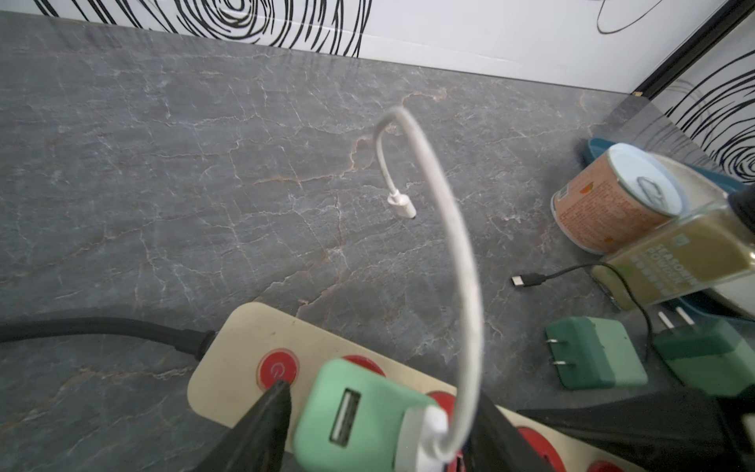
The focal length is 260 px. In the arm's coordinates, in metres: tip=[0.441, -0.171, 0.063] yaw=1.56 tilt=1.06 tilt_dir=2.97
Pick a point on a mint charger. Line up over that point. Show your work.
Mint charger: at (350, 392)
Where the gripper would land: (375, 388)
Error right in the image ≈ -0.012 m
Error up in the image ≈ -0.002 m
Image right, in the arm's axes = (cos(yaw), sin(yaw)) = (cos(1.56), sin(1.56)) = (0.011, 1.000)
Image up, in the arm's axes = (-sin(yaw), cos(yaw)) = (-1.000, 0.011)
Move = error right * image right + error up * image up = -0.012 * (0.011, 1.000) + (-0.002) * (-1.000, 0.011) = (0.002, -0.012) m
Target = tip + move = (0.441, -0.171) + (0.002, -0.012) = (0.443, -0.183) m
Length of the move = sqrt(0.002^2 + (-0.012)^2) = 0.012 m
Lined up already (within 0.02 m)? 0.012 < 0.02, so yes
